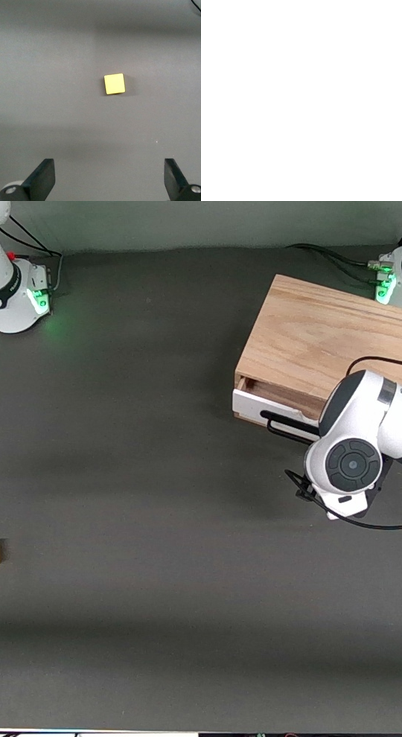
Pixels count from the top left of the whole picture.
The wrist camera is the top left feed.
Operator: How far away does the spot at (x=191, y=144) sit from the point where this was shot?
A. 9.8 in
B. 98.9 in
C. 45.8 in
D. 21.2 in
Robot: D.
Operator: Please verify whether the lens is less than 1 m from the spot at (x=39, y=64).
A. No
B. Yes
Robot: B.
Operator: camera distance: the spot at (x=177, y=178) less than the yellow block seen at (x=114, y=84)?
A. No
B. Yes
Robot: B.
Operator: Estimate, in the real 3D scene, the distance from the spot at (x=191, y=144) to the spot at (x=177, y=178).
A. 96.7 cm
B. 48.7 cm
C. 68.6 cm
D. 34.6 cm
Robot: B.
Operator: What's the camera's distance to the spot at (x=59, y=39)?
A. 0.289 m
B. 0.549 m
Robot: B.
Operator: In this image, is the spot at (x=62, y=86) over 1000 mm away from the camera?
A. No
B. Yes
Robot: A.
